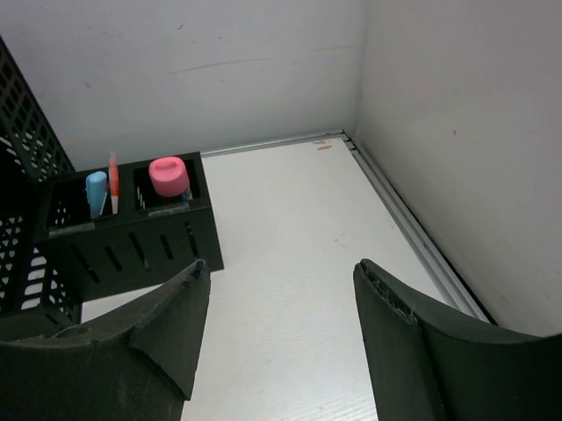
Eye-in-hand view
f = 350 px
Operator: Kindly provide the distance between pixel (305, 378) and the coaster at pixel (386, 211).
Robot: not in the image
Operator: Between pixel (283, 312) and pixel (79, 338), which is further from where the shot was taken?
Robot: pixel (283, 312)
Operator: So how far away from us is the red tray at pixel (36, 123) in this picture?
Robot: not in frame
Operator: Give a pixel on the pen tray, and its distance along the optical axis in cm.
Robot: (133, 232), 38.4 cm
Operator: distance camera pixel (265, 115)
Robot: 68.8 cm
